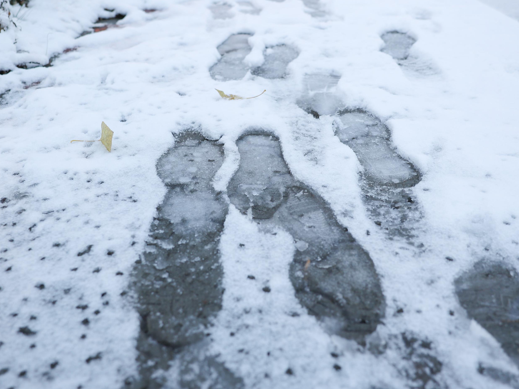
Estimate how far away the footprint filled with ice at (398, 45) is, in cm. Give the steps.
Edge pixels: (381, 36), (408, 51)
Real size ≈ 26.2 cm
Size in pixels = √((408 - 381)² + (51 - 36)²) = 31 px
Focal length ≈ 340 px
Depth = focal length · real size / size in pixels = 340 · 26.2 / 31 = 287.4 cm
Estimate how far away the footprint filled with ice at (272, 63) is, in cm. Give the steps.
Edge pixels: (286, 44), (265, 78)
Real size ≈ 30.2 cm
Size in pixels = √((286 - 265)² + (78 - 44)²) = 40 px
Depth = focal length · real size / size in pixels = 340 · 30.2 / 40 = 256.7 cm
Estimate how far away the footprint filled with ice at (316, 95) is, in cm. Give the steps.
Edge pixels: (296, 101), (341, 101)
Real size ≈ 29.1 cm
Size in pixels = 341 - 296 = 45 px
Depth = focal length · real size / size in pixels = 340 · 29.1 / 45 = 219.9 cm
